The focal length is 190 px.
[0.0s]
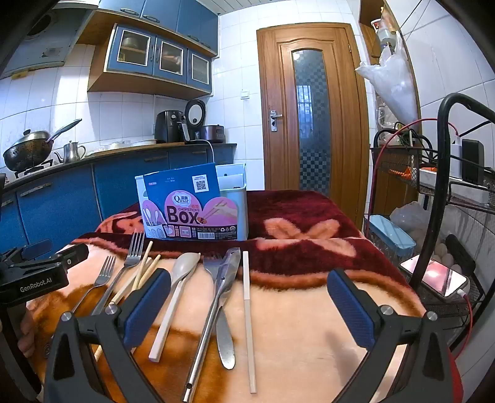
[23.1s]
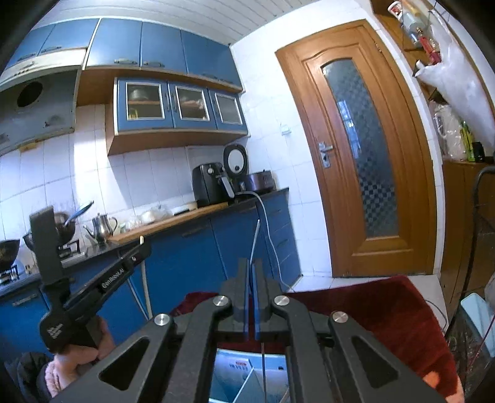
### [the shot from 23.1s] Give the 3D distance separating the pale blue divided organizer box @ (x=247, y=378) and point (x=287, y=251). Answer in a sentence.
It's about 1.3 metres.

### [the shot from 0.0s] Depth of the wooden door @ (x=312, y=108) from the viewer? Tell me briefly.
Roughly 1.2 metres.

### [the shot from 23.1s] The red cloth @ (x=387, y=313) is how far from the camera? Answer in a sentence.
It's 0.2 metres away.

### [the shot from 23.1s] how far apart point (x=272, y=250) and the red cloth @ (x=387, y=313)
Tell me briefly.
About 1.1 metres apart.

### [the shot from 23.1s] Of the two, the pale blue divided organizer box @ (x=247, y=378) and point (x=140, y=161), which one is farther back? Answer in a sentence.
It would be point (x=140, y=161).

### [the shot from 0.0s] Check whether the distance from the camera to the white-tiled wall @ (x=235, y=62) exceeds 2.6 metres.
no

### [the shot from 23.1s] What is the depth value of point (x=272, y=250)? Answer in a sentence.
Its depth is about 1.3 metres.

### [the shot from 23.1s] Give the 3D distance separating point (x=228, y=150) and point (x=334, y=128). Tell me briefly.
Around 0.8 metres.

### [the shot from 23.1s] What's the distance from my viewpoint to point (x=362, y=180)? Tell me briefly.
Roughly 1.1 metres from the viewpoint.

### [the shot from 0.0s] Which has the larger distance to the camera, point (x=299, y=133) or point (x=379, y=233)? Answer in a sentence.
Point (x=299, y=133) is more distant.

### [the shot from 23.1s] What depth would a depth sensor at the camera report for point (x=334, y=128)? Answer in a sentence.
I'd say 1.1 metres.

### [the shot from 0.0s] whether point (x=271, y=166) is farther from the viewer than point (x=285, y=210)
yes

